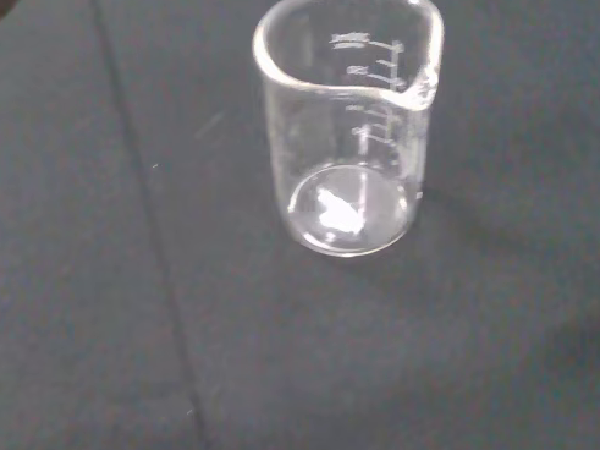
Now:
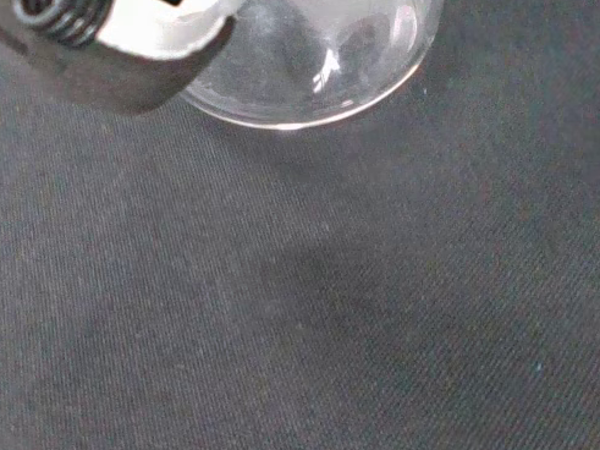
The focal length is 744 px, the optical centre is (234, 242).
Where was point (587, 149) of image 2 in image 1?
[471, 248]
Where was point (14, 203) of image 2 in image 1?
[215, 267]
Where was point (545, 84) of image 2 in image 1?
[454, 218]
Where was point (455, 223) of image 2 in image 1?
[413, 278]
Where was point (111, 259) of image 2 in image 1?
[264, 292]
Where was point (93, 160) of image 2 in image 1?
[249, 248]
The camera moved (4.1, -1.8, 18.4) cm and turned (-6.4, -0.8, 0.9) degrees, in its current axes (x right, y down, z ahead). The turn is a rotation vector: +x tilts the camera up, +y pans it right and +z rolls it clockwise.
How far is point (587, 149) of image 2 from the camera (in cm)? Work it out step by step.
In image 1: (471, 248)
Lens distortion: small
With the camera's turn undone = (471, 248) rotated by (6.4, 0.8, -0.9) degrees = (483, 161)
Shift in x = 483 - 587 = -104 px
Pixels from centre = 483 - 234 = 249 px
Depth = (focal length · move right - pixels from centre · move ahead) / shift = (744 · 4.1 - 249 · 18.4) / (-104) = (3050.4 - 4581.6) / (-104) = -1531.2 / (-104) = 14.7 cm
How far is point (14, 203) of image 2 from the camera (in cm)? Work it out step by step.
In image 1: (215, 267)
Lens distortion: small
With the camera's turn undone = (215, 267) rotated by (6.4, 0.8, -0.9) degrees = (225, 184)
Shift in x = 225 - 14 = 211 px
Pixels from centre = 225 - 234 = -9 px
Depth = (focal length · move right - pixels from centre · move ahead) / shift = (744 · 4.1 - (-9) · 18.4) / 211 = (3050.4 - (-165.6)) / 211 = 3216 / 211 = 15.2 cm
